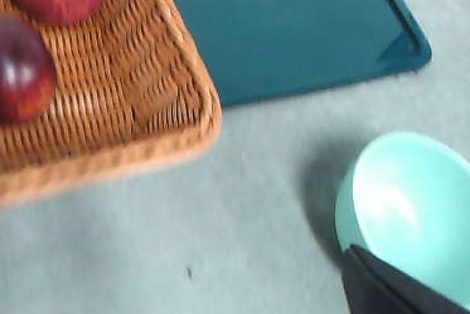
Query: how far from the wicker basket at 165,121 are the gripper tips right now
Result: ~9.7 inches.
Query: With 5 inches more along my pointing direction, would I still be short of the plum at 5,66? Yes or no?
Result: Yes.
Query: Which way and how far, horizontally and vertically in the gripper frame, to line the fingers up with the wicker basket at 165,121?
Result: 0.1 inches to the right, then 2.2 inches down.
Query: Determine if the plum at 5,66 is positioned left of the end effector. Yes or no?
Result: Yes.
